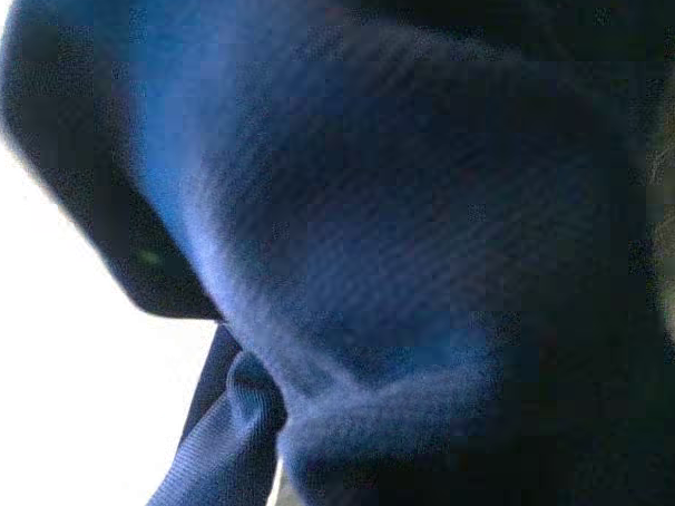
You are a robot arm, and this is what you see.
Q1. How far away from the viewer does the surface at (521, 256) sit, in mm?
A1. About 55 millimeters.

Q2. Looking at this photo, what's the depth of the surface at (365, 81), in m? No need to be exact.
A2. Close to 0.05 meters.

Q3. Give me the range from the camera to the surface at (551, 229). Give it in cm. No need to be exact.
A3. It's 6 centimeters away.

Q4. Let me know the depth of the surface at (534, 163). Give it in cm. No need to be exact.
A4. Around 6 centimeters.

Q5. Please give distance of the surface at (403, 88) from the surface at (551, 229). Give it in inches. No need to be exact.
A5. roughly 1 inch

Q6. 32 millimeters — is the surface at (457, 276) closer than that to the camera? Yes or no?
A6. No

